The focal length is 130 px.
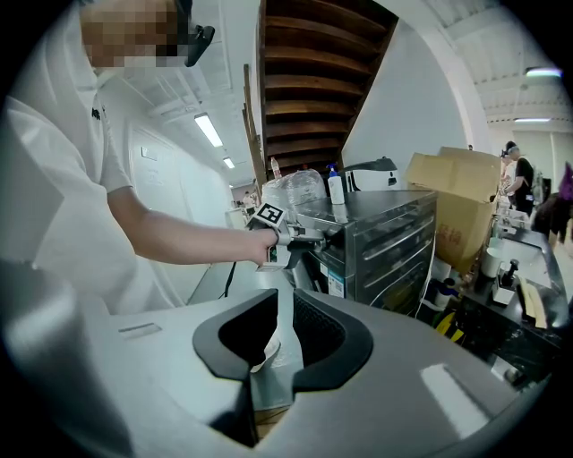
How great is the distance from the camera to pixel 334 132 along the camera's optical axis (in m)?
1.621

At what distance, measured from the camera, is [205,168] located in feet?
9.594

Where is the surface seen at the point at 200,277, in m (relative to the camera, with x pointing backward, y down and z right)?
(-1.710, 0.773, -1.260)

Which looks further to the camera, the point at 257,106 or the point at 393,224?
the point at 257,106

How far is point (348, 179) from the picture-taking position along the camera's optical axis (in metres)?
1.318

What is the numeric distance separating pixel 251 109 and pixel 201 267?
235.4 centimetres

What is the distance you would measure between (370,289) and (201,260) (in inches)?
17.44

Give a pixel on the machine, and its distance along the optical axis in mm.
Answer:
(384, 233), 306 mm

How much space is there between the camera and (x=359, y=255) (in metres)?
0.299

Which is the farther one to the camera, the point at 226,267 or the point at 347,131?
the point at 226,267

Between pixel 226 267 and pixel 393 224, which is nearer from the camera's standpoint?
pixel 393 224

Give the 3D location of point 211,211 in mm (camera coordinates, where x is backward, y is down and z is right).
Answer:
(-2874, -308, -1715)

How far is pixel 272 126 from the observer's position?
1366mm

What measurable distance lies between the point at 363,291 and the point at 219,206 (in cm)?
391.9

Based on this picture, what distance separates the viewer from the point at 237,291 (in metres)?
1.431

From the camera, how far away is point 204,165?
2.912 meters

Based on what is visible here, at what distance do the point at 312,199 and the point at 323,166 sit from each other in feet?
4.451

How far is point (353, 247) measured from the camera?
0.289 meters
